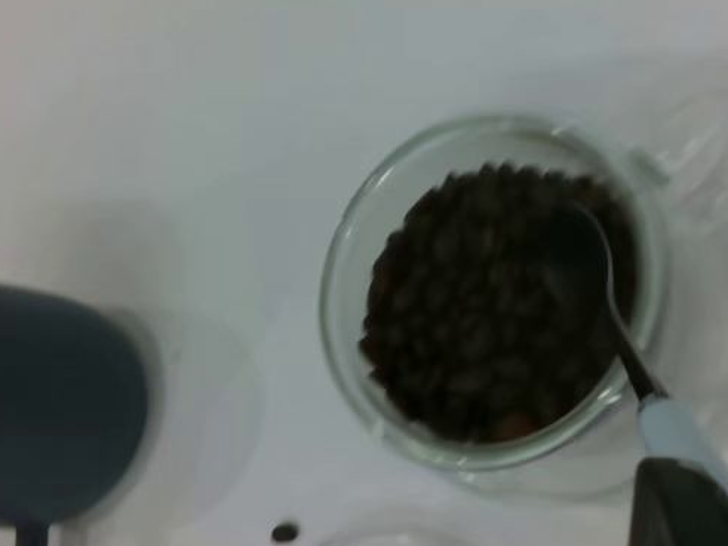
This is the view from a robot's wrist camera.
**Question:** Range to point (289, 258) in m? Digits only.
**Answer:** 0.340

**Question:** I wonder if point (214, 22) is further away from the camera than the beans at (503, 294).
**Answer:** Yes.

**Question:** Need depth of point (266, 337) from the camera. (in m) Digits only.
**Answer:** 0.335

